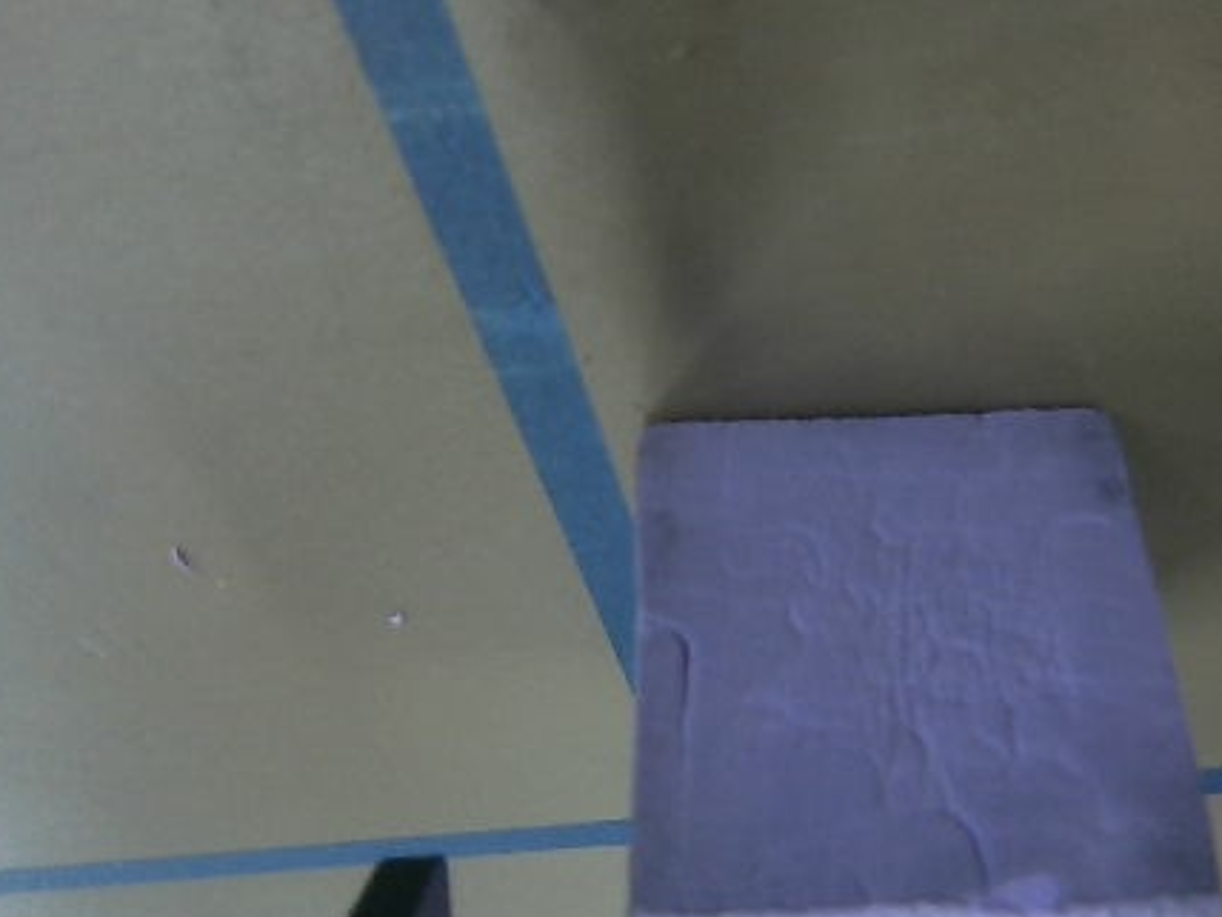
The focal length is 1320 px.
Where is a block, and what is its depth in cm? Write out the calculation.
Pixel: (920, 832)
Edges: (639, 746), (1187, 734)
Apparent span = √((1187 - 639)² + (746 - 734)²) = 548 px
Real span ≈ 5.5 cm
Distance = focal length · real span / apparent span = 1320 · 5.5 / 548 = 13.2 cm
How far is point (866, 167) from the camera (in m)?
0.136
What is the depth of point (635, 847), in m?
0.126
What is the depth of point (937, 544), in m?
0.149
